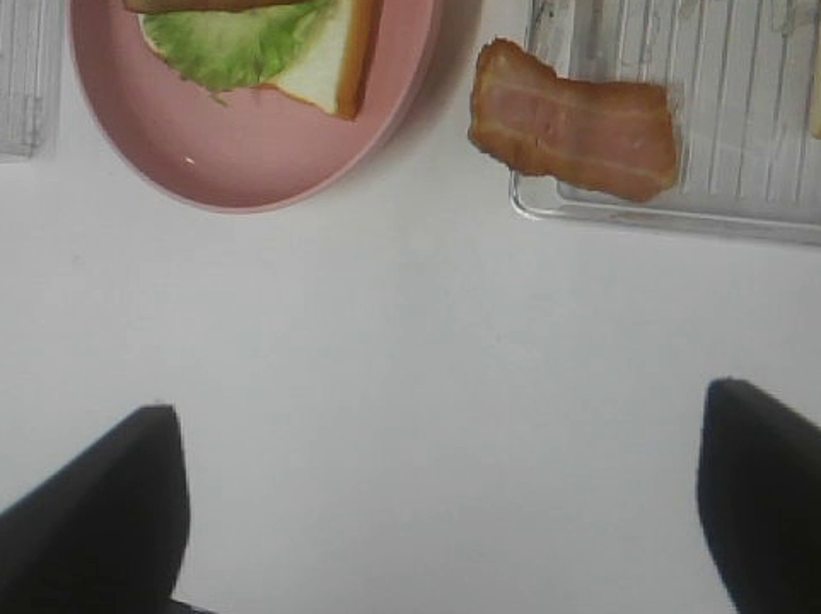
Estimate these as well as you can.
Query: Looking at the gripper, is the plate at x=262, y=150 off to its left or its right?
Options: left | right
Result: left
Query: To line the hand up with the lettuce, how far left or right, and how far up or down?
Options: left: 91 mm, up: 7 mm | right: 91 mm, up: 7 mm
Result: left: 91 mm, up: 7 mm
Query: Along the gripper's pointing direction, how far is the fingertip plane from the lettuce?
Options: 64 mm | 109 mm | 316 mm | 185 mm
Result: 316 mm
